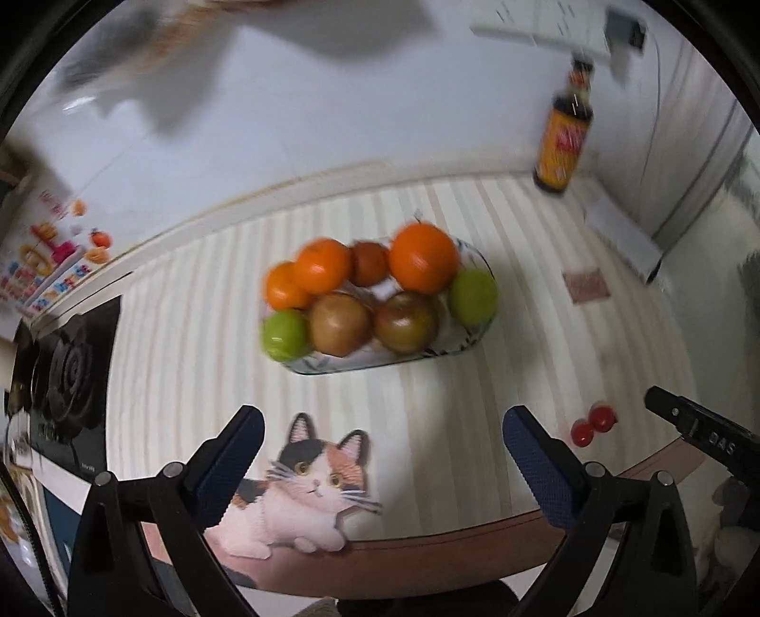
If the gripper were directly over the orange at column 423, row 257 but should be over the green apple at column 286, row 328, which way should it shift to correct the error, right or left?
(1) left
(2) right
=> (1)
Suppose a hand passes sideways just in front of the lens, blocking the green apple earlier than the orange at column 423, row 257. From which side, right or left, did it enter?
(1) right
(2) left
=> (2)
